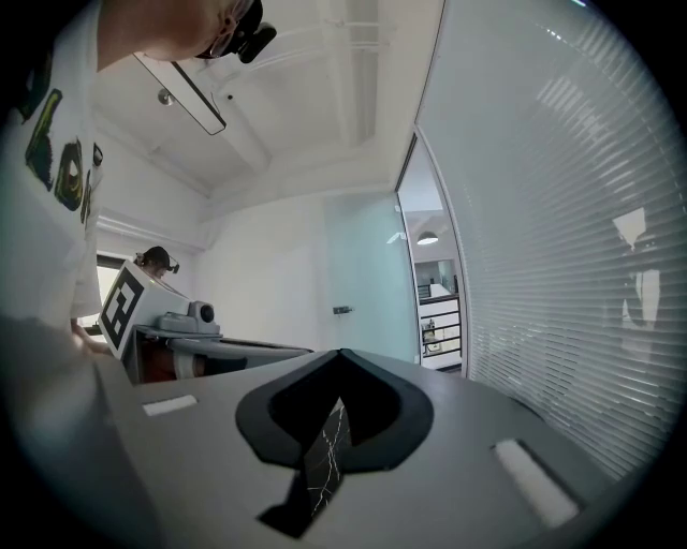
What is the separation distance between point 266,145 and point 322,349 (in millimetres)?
3034

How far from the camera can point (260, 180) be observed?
2143 mm

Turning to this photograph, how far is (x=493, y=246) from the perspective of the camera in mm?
546

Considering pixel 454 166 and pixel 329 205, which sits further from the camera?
pixel 329 205

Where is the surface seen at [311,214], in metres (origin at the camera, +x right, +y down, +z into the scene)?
(-0.381, -0.691, 1.897)

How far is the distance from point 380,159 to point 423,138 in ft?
4.315

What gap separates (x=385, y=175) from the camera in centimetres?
197.5

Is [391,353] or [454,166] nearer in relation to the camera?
[454,166]

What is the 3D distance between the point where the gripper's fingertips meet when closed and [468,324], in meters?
0.976

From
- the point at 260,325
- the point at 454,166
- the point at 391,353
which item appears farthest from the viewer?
the point at 260,325

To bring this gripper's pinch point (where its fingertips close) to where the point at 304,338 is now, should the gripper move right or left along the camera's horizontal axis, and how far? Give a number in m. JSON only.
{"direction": "left", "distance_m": 0.438}

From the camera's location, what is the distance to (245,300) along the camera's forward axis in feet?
6.177

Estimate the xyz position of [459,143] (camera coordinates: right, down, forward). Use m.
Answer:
(0.589, -0.647, 0.579)

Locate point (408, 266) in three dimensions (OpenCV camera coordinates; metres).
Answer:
(0.735, -0.056, 1.744)

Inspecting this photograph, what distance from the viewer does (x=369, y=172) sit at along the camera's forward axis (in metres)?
2.001

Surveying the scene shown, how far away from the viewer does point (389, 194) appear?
185.1 centimetres

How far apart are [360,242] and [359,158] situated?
4.377 ft

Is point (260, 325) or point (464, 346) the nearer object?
point (464, 346)

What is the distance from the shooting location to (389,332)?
65.88 inches

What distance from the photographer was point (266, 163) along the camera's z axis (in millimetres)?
2211

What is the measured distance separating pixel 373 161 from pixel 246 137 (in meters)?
1.828

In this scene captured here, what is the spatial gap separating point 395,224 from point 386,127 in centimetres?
117.8

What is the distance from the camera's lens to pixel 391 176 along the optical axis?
1757 mm

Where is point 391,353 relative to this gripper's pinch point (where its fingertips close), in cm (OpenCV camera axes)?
(54.2, 85.8, 153.9)

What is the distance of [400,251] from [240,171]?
2.851m

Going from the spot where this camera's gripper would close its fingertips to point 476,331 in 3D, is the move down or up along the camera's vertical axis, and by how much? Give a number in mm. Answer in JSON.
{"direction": "down", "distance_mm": 267}

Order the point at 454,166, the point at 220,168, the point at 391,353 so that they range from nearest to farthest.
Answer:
the point at 454,166 < the point at 391,353 < the point at 220,168
